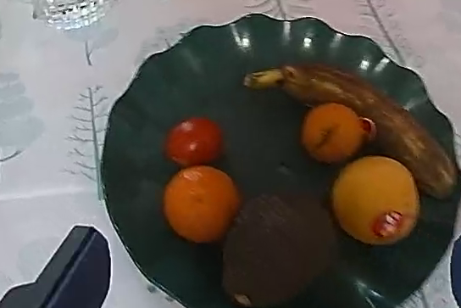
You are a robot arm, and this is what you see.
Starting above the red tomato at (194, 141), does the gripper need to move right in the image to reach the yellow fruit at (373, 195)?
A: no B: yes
B
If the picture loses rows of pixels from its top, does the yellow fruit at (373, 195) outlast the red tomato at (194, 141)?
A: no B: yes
B
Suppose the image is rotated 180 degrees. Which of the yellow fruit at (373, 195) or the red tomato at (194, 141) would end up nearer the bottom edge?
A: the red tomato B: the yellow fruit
A
